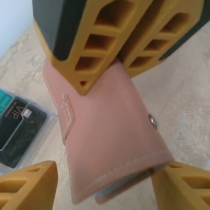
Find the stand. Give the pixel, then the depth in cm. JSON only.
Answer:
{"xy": [5, 127], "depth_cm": 23.5}

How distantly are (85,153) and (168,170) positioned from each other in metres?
0.037

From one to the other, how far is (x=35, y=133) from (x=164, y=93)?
19.0cm

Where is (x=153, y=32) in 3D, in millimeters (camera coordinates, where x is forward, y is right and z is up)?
(61, 17, 26)

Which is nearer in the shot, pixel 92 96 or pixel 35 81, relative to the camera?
pixel 92 96

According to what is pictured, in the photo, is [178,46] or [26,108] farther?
[26,108]

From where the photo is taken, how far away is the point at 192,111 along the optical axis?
17.7cm

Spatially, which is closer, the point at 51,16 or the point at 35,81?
the point at 51,16

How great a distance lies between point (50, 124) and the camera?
10.34 inches

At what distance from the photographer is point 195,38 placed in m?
0.226

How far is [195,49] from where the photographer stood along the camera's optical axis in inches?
8.52

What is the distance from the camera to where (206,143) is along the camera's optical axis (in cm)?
15.6

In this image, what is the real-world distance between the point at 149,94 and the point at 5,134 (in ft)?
0.664

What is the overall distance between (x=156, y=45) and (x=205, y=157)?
0.125 meters

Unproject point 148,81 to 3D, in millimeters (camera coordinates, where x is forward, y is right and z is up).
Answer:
(223, 56, 31)

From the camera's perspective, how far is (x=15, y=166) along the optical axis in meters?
0.236

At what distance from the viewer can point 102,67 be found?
69mm

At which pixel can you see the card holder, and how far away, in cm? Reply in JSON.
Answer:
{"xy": [107, 144], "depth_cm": 6.5}
